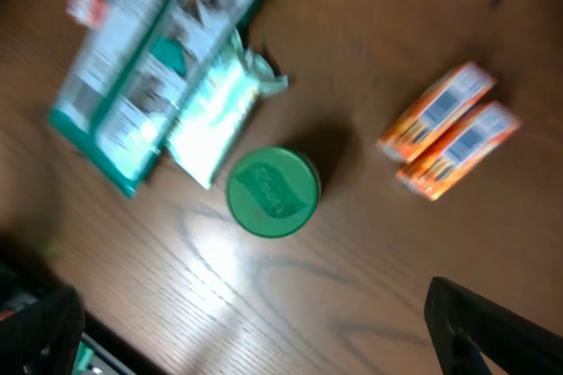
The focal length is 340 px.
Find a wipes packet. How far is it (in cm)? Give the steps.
Location: (241, 82)
Edge pixels: (179, 164), (261, 58)
Size in the image = √((261 - 179)² + (164 - 58)²) = 134 px
Physical size ≈ 12.5 cm
Distance from the camera = focal length × physical size / size in the image = 340 × 12.5 / 134 = 31.7 cm
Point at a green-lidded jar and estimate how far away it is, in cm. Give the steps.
Location: (274, 189)
Edge pixels: (230, 178), (316, 207)
Size in the image = √((316 - 230)² + (207 - 178)²) = 91 px
Physical size ≈ 6.3 cm
Distance from the camera = focal length × physical size / size in the image = 340 × 6.3 / 91 = 23.5 cm
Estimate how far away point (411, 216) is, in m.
0.295
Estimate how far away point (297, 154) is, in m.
0.237
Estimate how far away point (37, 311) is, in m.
0.077
